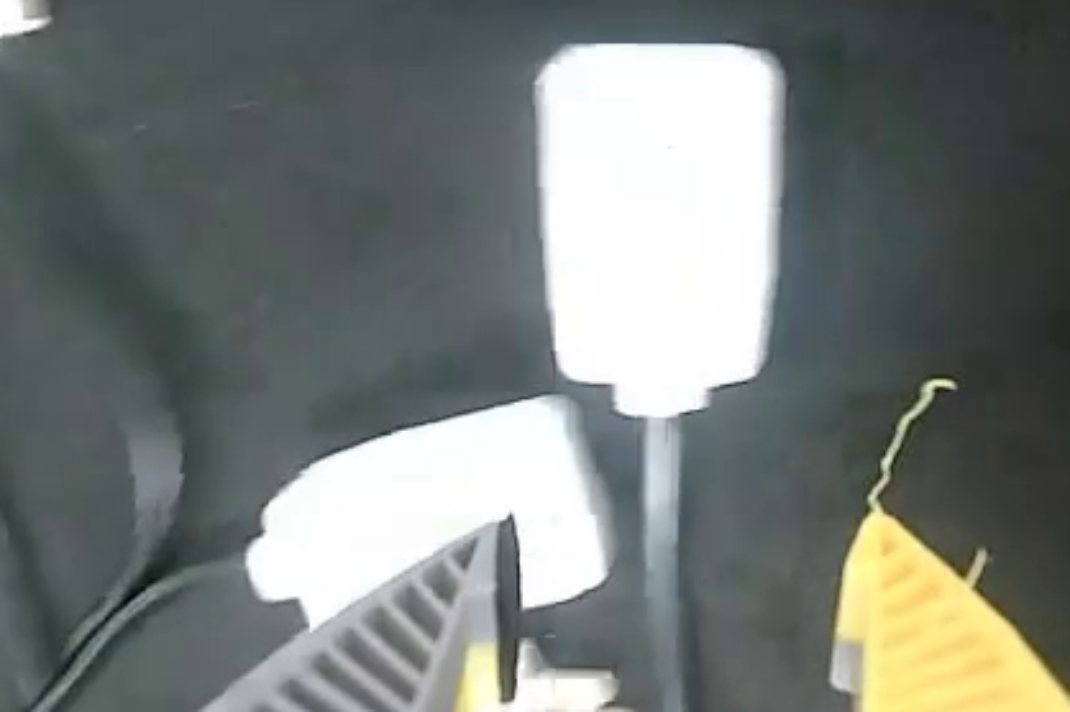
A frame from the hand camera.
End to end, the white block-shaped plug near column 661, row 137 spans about 5.7 centimetres.
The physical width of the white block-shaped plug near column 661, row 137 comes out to 3.6 centimetres.
